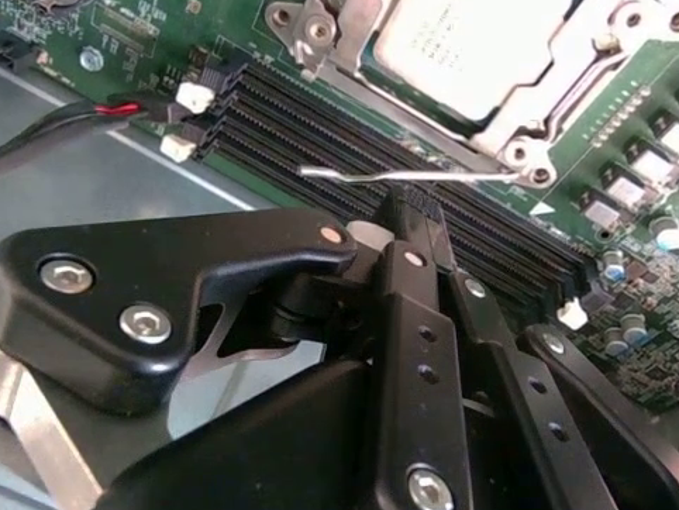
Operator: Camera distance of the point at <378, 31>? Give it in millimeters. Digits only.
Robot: 156
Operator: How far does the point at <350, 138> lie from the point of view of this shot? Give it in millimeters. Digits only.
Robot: 181
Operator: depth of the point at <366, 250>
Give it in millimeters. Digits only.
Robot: 130
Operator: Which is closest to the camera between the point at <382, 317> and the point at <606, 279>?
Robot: point at <382, 317>
